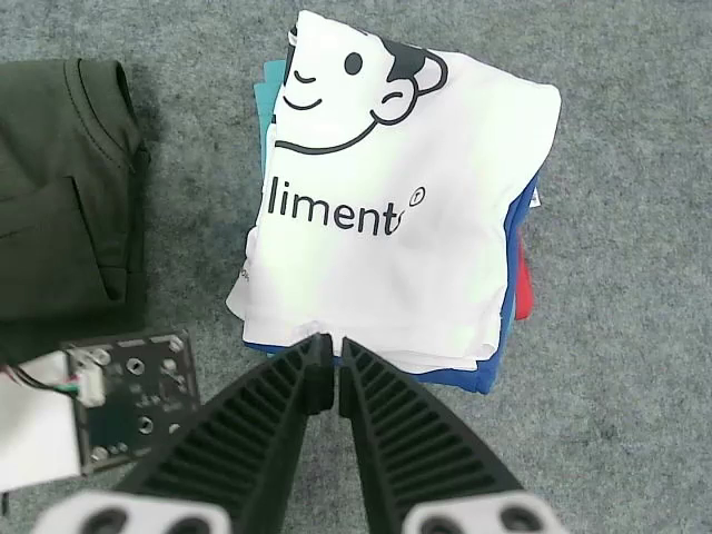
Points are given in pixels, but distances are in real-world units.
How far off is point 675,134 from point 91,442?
0.433m

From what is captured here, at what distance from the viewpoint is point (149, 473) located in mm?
82

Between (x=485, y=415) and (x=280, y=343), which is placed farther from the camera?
(x=485, y=415)

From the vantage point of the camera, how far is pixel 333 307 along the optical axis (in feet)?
0.813

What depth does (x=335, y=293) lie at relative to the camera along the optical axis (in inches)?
9.79

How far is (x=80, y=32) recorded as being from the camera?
0.987ft

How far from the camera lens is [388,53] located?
0.245 metres

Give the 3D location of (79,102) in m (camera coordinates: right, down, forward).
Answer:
(-0.142, -0.083, 0.263)

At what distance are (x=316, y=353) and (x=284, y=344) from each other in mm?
122

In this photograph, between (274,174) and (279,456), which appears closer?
(279,456)

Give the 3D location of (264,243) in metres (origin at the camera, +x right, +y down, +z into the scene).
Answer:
(-0.043, -0.010, 0.245)

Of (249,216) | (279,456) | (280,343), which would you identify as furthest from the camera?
(249,216)

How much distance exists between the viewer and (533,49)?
370 millimetres

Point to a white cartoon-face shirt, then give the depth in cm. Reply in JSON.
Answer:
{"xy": [389, 201], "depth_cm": 26.1}

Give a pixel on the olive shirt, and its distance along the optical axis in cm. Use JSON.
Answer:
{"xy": [61, 188], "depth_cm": 27.2}

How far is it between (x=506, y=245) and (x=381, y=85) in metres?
0.103

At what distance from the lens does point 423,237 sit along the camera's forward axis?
0.254m

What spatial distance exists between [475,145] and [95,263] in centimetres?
21.1

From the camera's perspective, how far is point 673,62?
1.309 feet
